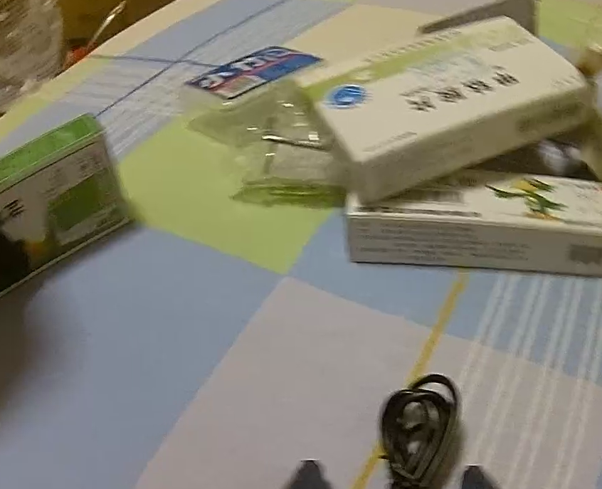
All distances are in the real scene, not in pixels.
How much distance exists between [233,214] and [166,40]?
272 millimetres

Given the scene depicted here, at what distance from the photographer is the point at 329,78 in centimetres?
23.0

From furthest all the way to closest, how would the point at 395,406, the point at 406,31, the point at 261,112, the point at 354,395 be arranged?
the point at 406,31 > the point at 261,112 > the point at 354,395 > the point at 395,406

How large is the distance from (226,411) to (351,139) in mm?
111

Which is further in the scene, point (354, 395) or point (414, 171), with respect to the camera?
point (414, 171)

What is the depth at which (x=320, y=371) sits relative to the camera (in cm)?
18.6

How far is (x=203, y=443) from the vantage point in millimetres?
169

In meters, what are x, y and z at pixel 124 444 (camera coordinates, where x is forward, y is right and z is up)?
(0.172, -0.065, -0.067)

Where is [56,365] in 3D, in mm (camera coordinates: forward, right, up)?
(204, -104, -45)

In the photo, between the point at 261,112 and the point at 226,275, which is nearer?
the point at 226,275

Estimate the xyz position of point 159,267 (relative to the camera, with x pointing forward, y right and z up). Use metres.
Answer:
(0.239, -0.065, -0.009)

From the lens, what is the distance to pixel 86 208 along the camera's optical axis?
0.249 metres

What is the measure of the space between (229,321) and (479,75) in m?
0.147

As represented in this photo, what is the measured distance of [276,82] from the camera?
0.994 ft

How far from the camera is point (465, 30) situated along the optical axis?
23.8cm

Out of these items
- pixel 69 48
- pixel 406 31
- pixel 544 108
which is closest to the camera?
pixel 544 108

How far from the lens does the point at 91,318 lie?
0.221 m

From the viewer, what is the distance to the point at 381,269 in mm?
221

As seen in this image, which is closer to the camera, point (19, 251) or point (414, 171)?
point (414, 171)

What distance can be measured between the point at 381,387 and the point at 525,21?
260 mm

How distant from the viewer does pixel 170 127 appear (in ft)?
1.095

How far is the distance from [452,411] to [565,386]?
0.049 m

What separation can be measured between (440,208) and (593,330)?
7.9 centimetres
